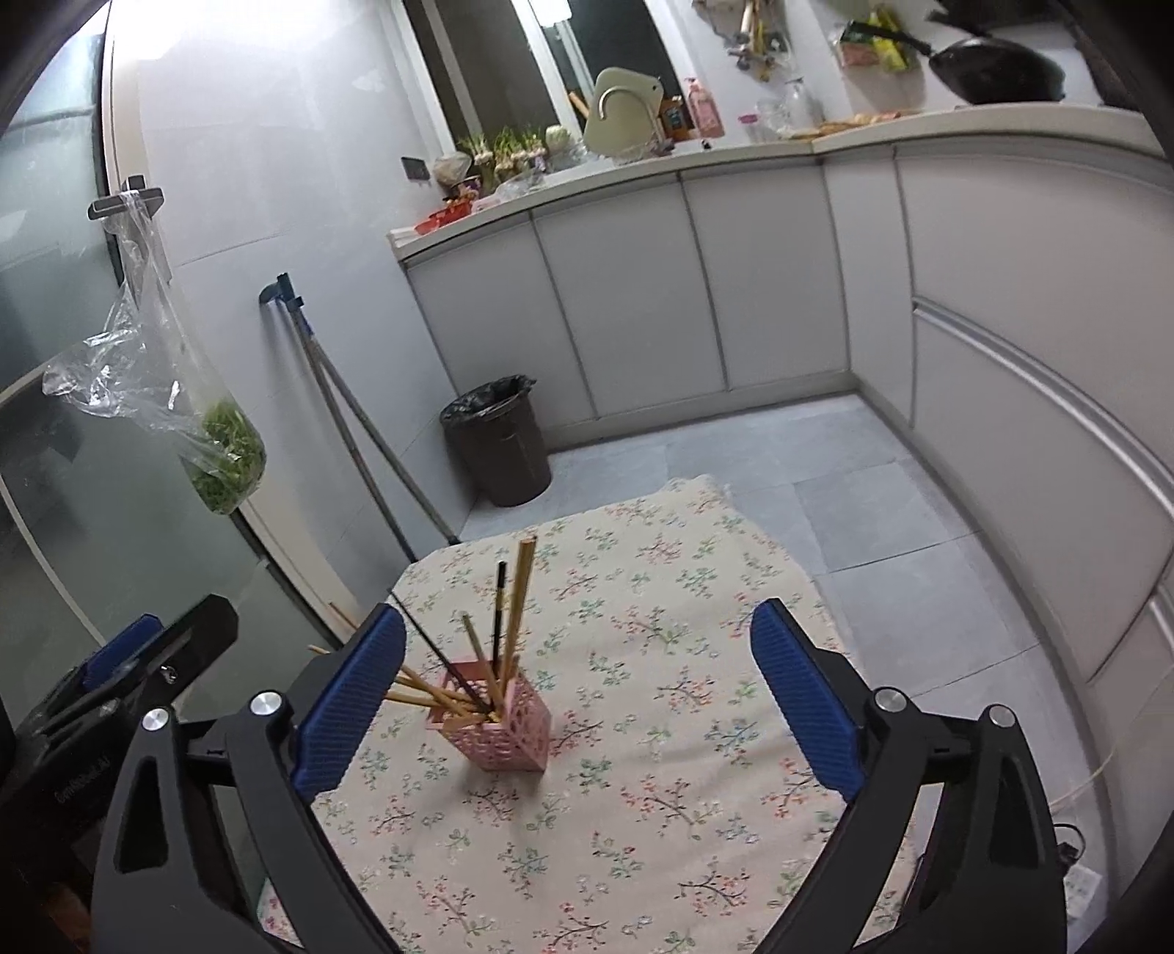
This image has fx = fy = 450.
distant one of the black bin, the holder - the black bin
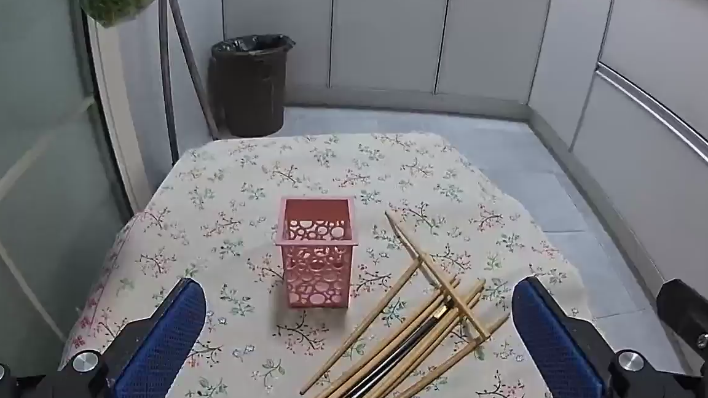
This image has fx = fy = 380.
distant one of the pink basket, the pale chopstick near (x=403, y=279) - the pale chopstick
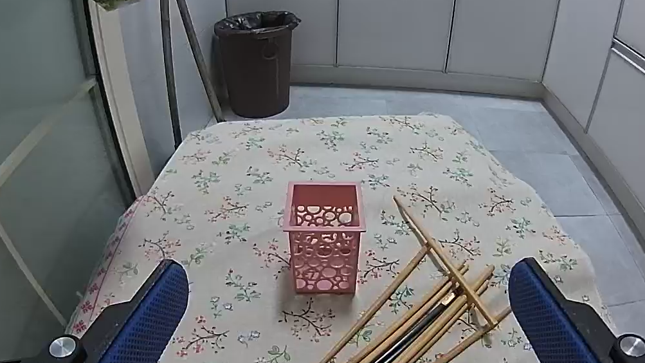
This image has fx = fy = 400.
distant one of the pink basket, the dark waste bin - the dark waste bin
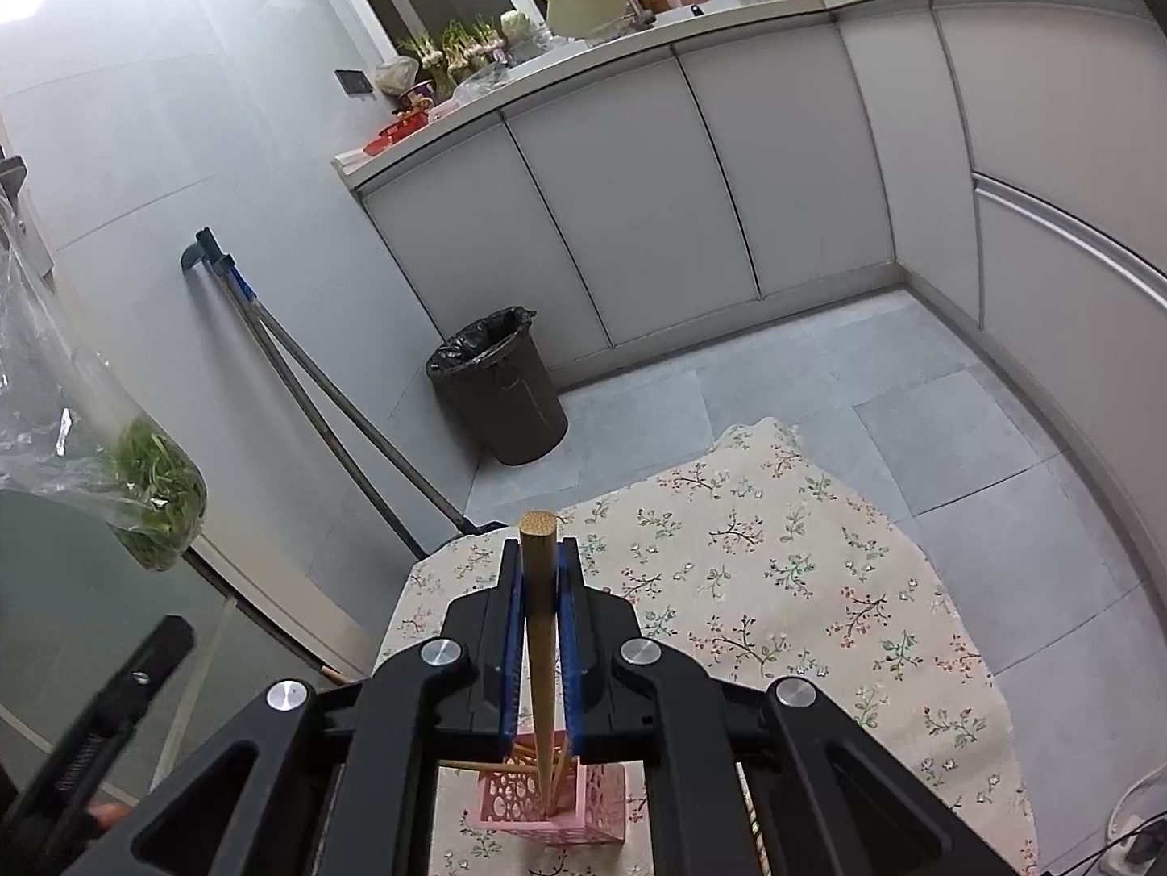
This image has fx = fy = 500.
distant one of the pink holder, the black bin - the black bin
